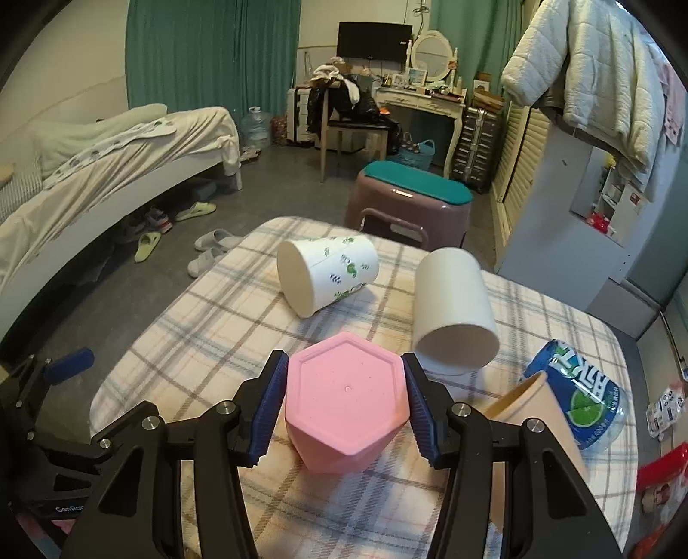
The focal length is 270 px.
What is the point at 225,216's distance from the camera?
1351 mm

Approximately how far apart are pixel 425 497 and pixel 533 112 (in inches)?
73.35

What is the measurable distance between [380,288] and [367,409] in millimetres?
199

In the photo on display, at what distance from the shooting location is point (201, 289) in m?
0.264

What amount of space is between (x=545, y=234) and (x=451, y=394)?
3.598ft

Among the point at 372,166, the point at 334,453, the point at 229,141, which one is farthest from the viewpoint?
the point at 229,141

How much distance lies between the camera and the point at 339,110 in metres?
1.420

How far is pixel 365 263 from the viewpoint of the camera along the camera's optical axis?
0.243 meters

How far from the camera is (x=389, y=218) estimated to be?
2.127ft

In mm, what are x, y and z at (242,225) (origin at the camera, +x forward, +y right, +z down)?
(1285, -529, -327)

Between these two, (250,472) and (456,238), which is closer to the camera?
(250,472)

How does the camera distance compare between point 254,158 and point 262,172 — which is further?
point 254,158

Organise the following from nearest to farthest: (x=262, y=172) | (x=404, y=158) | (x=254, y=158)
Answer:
(x=404, y=158) → (x=262, y=172) → (x=254, y=158)

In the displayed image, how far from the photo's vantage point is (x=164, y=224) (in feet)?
3.923

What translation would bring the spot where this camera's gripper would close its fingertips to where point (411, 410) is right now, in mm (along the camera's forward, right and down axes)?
(-35, 25, 11)

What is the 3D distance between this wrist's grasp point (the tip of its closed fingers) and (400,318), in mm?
137

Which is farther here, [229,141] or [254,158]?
[254,158]

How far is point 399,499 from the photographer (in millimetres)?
136

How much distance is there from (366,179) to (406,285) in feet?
1.530

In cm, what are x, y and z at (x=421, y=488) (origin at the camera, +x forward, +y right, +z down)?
(14.1, 5.5, 14.0)

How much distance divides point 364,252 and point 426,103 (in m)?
2.096

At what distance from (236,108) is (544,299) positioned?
3.842 meters

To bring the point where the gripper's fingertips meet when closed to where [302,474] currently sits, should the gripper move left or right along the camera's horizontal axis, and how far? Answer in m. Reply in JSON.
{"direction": "left", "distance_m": 0.030}

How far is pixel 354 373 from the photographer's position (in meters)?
0.102

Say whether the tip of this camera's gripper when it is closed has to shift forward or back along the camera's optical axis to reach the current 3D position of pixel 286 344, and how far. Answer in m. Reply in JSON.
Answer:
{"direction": "forward", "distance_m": 0.096}

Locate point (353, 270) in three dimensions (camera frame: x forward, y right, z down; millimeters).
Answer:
(235, 8, -16)

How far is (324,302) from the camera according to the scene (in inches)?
8.82
